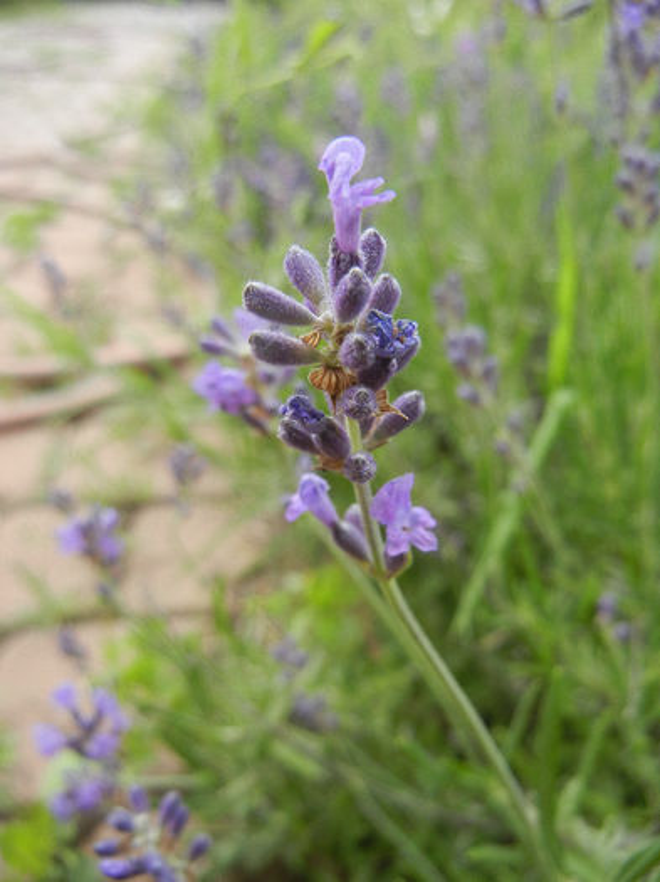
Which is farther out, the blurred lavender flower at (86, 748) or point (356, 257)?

blurred lavender flower at (86, 748)

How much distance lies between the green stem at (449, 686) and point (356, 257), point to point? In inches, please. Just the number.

1.7

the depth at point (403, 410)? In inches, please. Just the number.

4.3

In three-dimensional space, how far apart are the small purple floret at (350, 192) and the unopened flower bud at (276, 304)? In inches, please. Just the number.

0.4

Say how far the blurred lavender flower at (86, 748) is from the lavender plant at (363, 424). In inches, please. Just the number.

3.6

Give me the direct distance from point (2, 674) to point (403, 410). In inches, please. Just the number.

6.8

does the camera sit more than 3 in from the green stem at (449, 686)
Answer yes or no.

yes

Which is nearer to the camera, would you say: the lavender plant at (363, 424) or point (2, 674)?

lavender plant at (363, 424)

